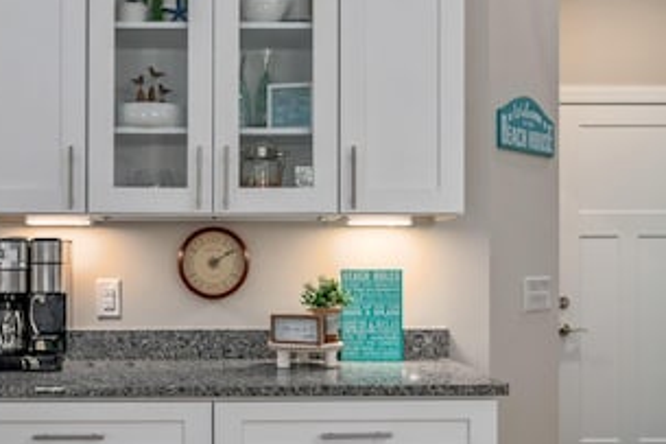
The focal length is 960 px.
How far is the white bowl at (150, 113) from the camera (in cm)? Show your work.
Endpoints: (120, 114), (179, 114)
Real size: about 18.1 cm
Size in the image = 179 - 120 = 59 px
Depth = focal length * real size / size in the image = 960 * 18.1 / 59 = 294.5 cm
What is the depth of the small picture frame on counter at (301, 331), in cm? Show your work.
Endpoints: (269, 329), (326, 329)
Real size: about 17.2 cm
Size in the image = 326 - 269 = 57 px
Depth = focal length * real size / size in the image = 960 * 17.2 / 57 = 289.7 cm
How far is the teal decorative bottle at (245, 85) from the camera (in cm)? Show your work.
Endpoints: (246, 52), (247, 127)
Real size: about 22.7 cm
Size in the image = sqrt((247 - 246)^2 + (127 - 52)^2) = 75 px
Depth = focal length * real size / size in the image = 960 * 22.7 / 75 = 290.6 cm
